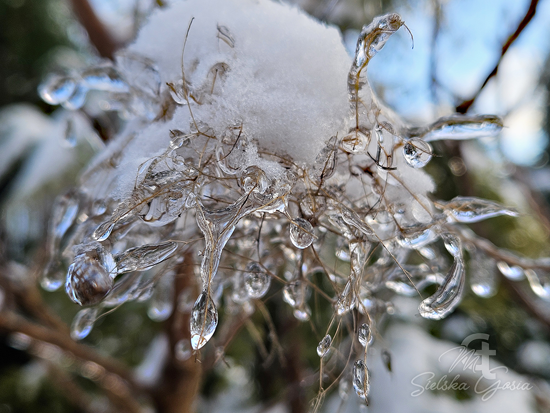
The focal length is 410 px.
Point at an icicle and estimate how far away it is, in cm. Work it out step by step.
Location: (460, 128)
Edges: (409, 133), (501, 123)
Size in pixels = sqrt((501 - 409)^2 + (133 - 123)^2) = 93 px
True size ≈ 1.9 cm
Distance from the camera = focal length * true size / size in pixels = 410 * 1.9 / 93 = 8.4 cm
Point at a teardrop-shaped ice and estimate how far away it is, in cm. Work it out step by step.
Location: (473, 208)
Edges: (435, 205), (517, 212)
Size in pixels = sqrt((517 - 435)^2 + (212 - 205)^2) = 82 px
True size ≈ 1.8 cm
Distance from the camera = focal length * true size / size in pixels = 410 * 1.8 / 82 = 9.0 cm
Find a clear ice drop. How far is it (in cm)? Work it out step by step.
Location: (203, 320)
Edges: (198, 349), (207, 291)
Size in pixels = sqrt((207 - 198)^2 + (349 - 291)^2) = 59 px
True size ≈ 1.0 cm
Distance from the camera = focal length * true size / size in pixels = 410 * 1.0 / 59 = 6.9 cm
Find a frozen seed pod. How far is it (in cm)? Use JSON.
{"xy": [90, 275], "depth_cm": 6.4}
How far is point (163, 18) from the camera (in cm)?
9.7
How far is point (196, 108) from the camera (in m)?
0.084
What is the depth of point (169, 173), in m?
0.076
